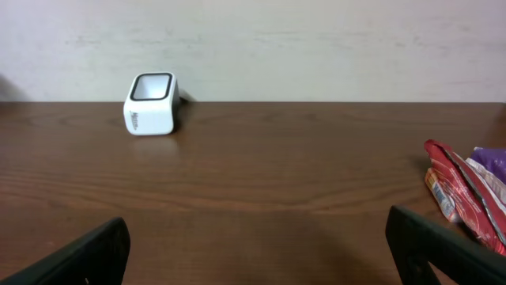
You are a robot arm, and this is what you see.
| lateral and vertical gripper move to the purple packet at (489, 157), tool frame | right by 12.0 in, down by 3.2 in |
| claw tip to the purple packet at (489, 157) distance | 15.1 in |
